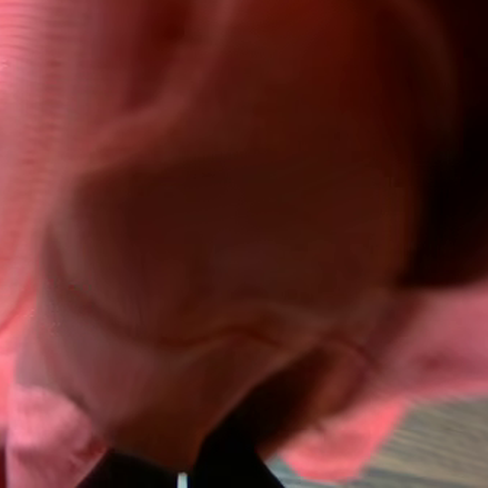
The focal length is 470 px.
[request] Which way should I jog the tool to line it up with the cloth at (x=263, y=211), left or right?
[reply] Right.
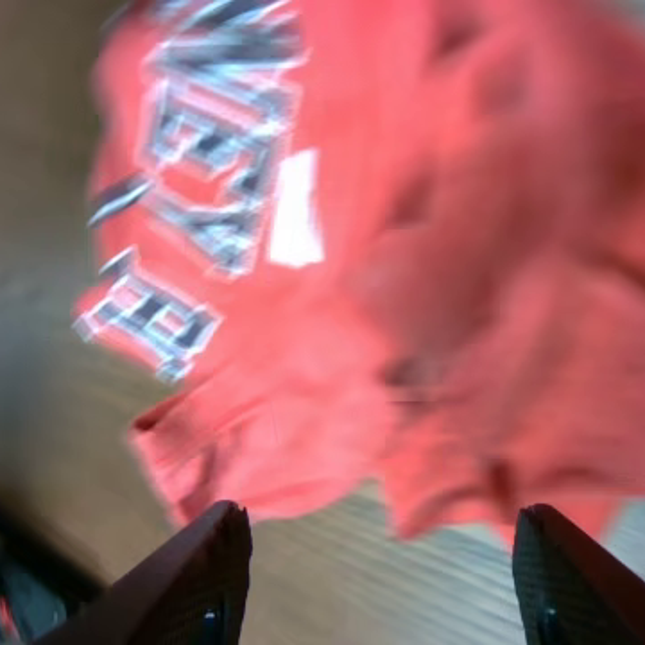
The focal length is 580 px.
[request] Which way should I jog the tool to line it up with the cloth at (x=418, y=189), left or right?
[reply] Right.
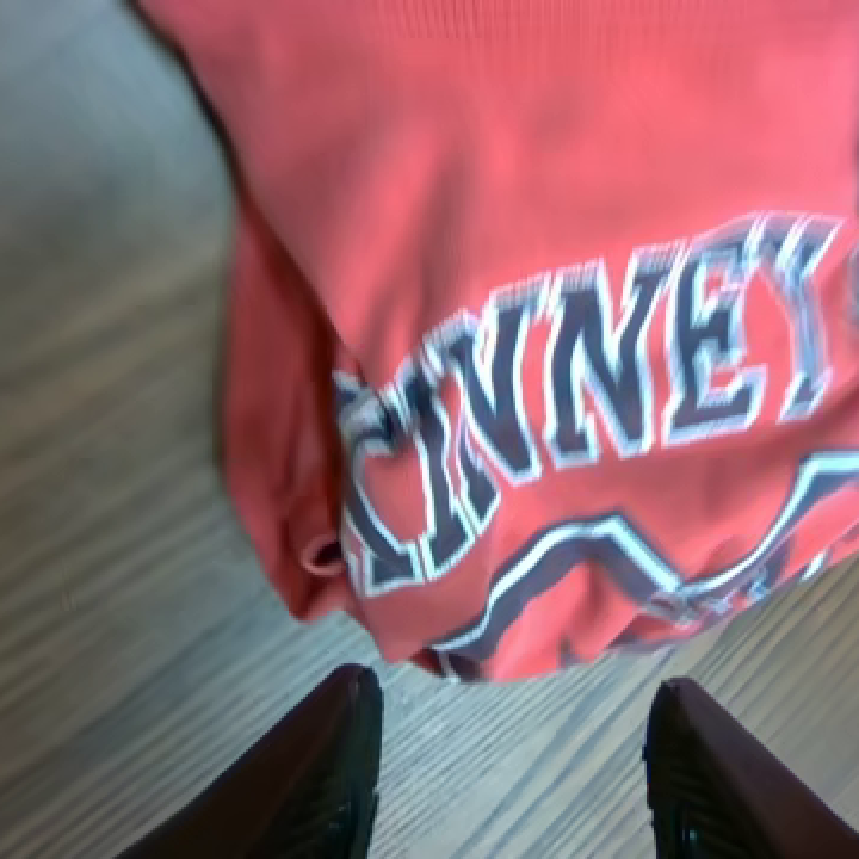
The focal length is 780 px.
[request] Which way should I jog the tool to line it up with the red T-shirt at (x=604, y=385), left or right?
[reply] Right.
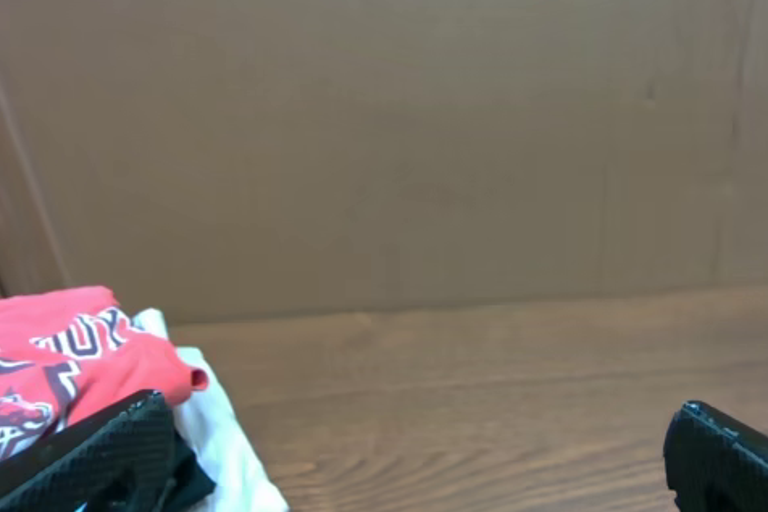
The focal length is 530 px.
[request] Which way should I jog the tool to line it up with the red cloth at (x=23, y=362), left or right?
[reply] Left.
